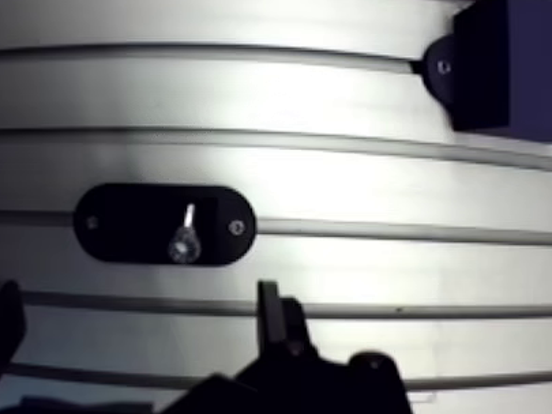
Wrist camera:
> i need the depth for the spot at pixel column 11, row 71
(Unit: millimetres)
279 mm
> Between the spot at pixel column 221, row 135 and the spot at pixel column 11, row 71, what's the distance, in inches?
5.3 in
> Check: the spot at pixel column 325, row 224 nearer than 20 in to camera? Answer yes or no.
yes
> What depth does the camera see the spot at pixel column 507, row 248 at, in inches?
12.4 in
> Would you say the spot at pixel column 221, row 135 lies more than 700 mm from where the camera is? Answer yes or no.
no
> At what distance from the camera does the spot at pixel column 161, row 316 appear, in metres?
0.301 m
